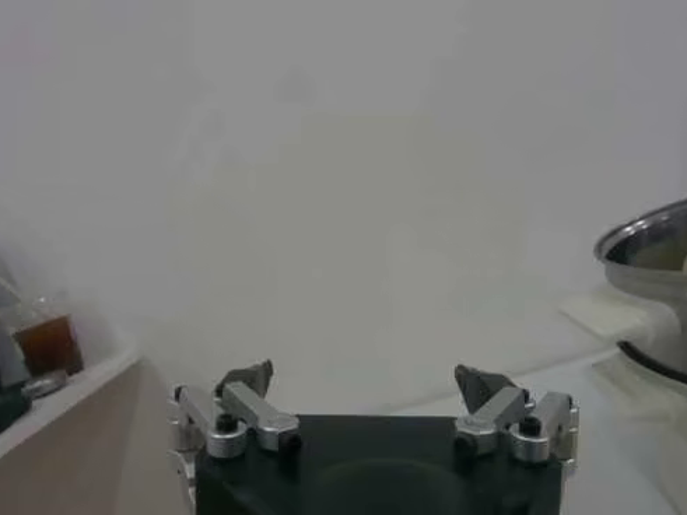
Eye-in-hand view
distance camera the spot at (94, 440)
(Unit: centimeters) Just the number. 76.6
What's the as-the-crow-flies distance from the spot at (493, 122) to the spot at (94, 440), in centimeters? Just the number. 80.5
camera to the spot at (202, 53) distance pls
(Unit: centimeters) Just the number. 65.1
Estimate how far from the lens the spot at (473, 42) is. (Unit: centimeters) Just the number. 61.8
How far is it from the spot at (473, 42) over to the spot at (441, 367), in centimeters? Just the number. 46.1
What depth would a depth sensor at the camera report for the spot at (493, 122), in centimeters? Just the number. 63.2
